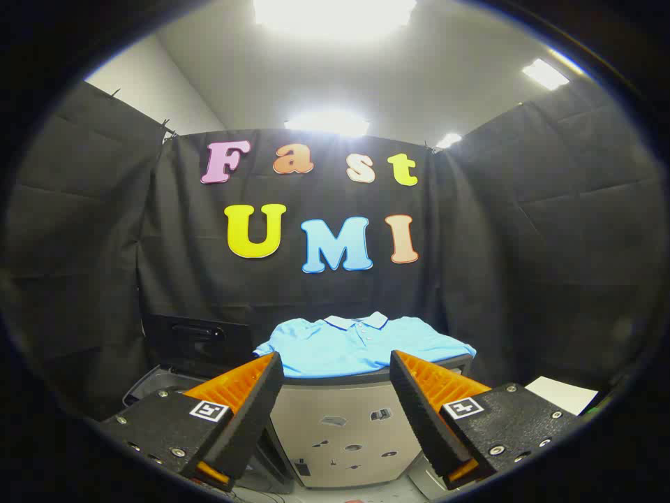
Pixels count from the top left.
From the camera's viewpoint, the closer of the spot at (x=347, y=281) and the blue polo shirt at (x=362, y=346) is the blue polo shirt at (x=362, y=346).
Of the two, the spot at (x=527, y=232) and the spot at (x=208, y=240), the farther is the spot at (x=208, y=240).
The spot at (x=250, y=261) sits 109.2 centimeters from the camera.
